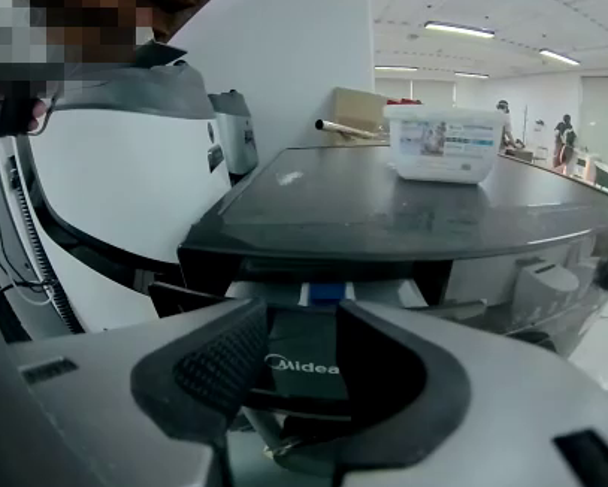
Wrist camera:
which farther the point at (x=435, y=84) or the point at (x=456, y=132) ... the point at (x=435, y=84)
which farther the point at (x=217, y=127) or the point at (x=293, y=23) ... the point at (x=293, y=23)
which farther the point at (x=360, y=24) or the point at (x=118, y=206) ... the point at (x=360, y=24)
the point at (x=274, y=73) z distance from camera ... 45.8 inches
